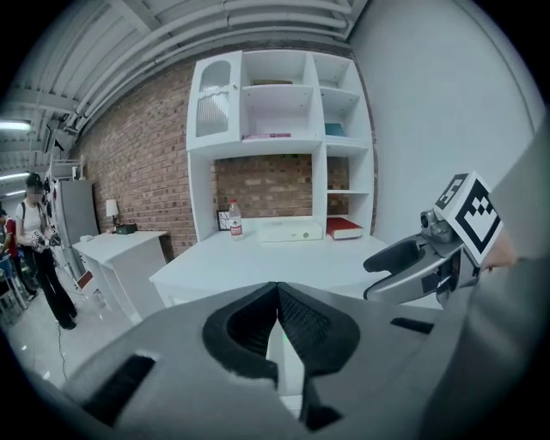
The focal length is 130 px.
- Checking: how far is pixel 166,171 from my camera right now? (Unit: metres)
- 0.877 metres
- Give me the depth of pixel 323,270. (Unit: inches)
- 15.7 inches
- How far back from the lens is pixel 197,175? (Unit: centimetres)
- 65.6 centimetres
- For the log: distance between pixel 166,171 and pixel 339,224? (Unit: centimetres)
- 137.9 centimetres
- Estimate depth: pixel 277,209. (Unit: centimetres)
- 94.9 centimetres
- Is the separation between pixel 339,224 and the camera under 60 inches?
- yep
